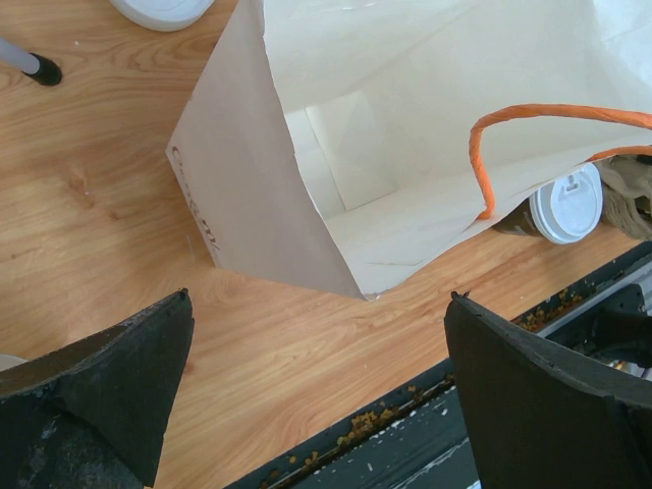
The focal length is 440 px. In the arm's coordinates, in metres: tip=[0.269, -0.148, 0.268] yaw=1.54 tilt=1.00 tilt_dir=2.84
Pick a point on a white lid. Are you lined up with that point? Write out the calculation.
White lid: pixel (567, 201)
Going straight down, the gripper lands at: (206, 282)
Gap right in the picture ≈ 0.329 m
Gap up in the picture ≈ 0.082 m
Picture right, in the arm's axes = (cos(yaw), sin(yaw)) = (cos(1.54), sin(1.54)) = (0.031, 1.000)
Picture up, in the arm's axes = (-sin(yaw), cos(yaw)) = (-1.000, 0.031)
Move = gap right × picture right + gap up × picture up = 0.329 × (0.031, 1.000) + 0.082 × (-1.000, 0.031) = (-0.072, 0.332) m
Goal = tip + move = (0.269, -0.148) + (-0.072, 0.332) = (0.197, 0.184) m
Length of the move = √((-0.072)² + 0.332²) = 0.340 m
Lined up (within 0.02 m)? 0.340 ≥ 0.02, so no
